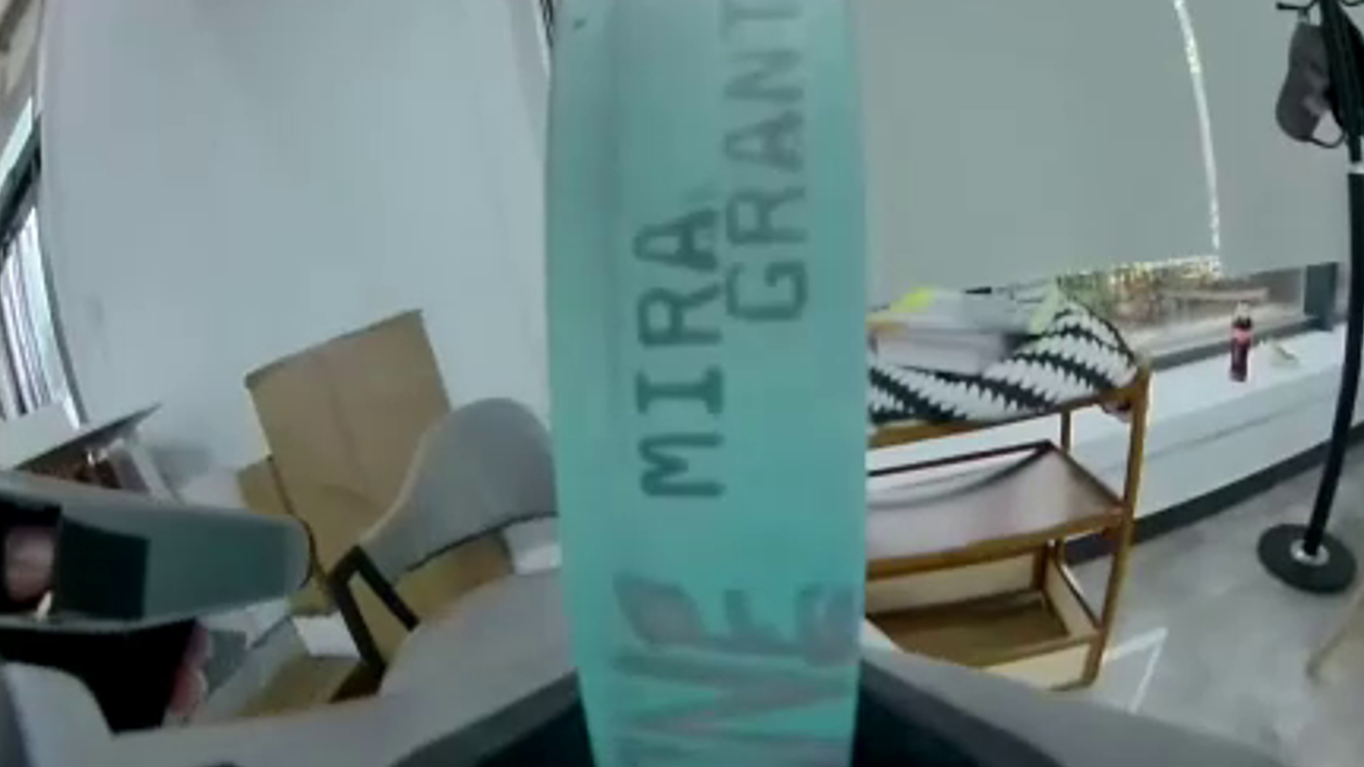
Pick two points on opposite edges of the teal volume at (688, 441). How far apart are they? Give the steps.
Actual size: about 3.8 cm
Edges: (557, 441), (863, 441)
Size in the image = 863 - 557 = 306 px
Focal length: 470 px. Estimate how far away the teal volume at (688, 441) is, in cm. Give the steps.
Depth = focal length * actual size / size in the image = 470 * 3.8 / 306 = 5.8 cm
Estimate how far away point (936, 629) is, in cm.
100.5
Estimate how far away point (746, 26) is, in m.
0.05
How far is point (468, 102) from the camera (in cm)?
79.7
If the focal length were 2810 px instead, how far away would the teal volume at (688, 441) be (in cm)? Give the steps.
Depth = focal length * actual size / size in the image = 2810 * 3.8 / 306 = 34.9 cm
